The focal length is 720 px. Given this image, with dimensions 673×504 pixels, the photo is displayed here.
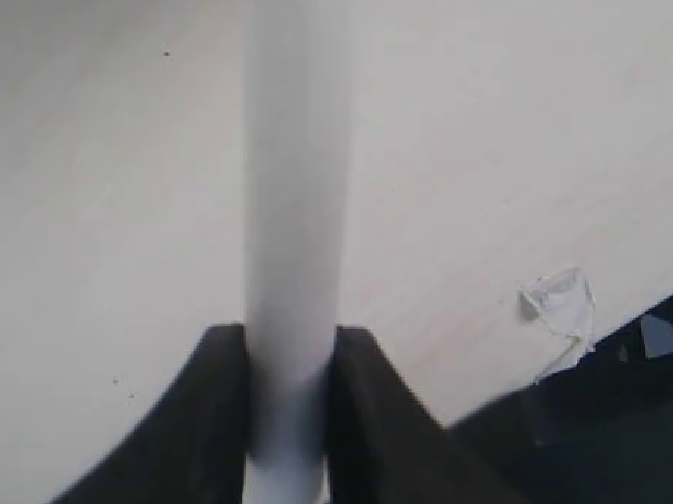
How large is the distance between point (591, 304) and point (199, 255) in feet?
0.43

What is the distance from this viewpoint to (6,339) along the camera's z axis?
0.25 meters

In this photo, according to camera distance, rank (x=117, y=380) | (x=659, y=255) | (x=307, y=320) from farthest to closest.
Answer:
(x=117, y=380), (x=659, y=255), (x=307, y=320)

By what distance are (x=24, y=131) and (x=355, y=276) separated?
11.3cm

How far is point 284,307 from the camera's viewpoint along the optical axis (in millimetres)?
99

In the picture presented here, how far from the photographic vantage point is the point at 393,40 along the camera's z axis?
0.645 ft

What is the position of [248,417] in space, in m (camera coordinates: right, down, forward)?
(-0.013, 0.024, 0.109)

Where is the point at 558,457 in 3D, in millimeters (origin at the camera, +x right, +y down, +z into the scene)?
(75, 69, 261)

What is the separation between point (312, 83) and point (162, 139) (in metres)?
0.14

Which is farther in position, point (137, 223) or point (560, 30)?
point (137, 223)

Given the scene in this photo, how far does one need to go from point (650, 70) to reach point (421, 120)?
0.06m

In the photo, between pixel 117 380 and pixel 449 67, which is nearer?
pixel 449 67

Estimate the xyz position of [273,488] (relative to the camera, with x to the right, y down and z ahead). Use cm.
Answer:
(-1.0, 3.5, 11.2)

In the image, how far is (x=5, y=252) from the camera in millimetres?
232

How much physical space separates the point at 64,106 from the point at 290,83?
0.464 feet

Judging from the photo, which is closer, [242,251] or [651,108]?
[651,108]

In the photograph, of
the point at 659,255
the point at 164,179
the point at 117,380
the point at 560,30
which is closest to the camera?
the point at 560,30

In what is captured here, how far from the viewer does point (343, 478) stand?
0.10 meters

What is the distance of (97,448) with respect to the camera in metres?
0.28

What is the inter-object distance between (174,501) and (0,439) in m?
0.24

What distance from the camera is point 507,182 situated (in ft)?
0.73

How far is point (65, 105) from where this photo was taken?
20.5 cm

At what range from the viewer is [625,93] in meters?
0.21
